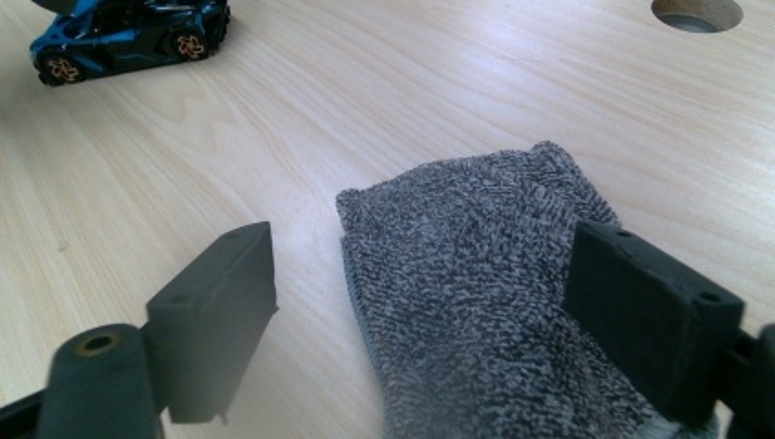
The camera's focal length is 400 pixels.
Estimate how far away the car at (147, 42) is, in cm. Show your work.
Physical size ≈ 12.3 cm
Edge pixels: (31, 42), (222, 42)
Apparent size = 222 − 31 = 191 px
Distance from the camera = focal length × physical size ÷ apparent size = 400 × 12.3 ÷ 191 = 25.8 cm
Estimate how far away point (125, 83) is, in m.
0.272
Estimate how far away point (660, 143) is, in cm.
19.5
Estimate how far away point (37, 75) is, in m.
0.290
